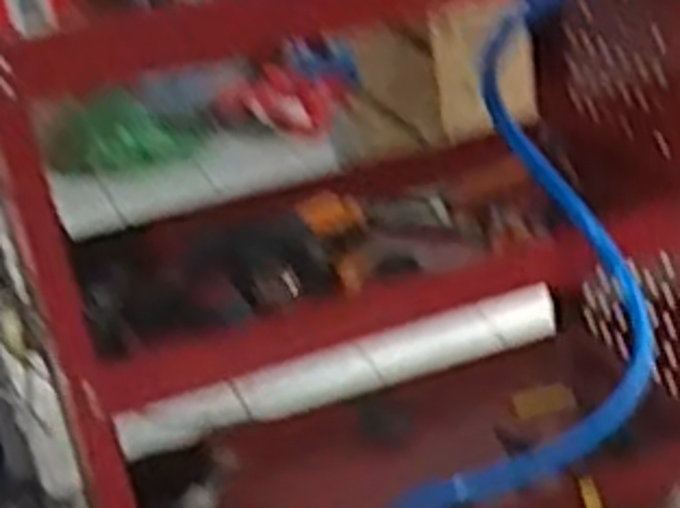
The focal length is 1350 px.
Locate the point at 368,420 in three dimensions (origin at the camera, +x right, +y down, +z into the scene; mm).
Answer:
(33, 197, 1595)

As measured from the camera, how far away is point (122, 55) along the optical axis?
3.651 ft

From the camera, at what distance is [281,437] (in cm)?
158.8

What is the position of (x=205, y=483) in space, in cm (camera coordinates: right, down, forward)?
(-15.7, 26.8, 157.8)

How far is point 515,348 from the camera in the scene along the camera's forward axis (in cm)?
165.4

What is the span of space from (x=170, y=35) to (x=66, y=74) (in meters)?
0.093

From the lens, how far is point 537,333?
163.5 centimetres

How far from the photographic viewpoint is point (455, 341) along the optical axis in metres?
1.618

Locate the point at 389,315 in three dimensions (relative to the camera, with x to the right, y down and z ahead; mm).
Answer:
(48, 59, 1284)

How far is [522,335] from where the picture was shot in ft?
5.350

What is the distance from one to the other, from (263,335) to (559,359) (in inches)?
21.70

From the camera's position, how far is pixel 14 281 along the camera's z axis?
1.213m

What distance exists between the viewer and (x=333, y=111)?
2337 millimetres

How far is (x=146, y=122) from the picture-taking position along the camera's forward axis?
2.637 m

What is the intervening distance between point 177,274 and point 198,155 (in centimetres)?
102.9
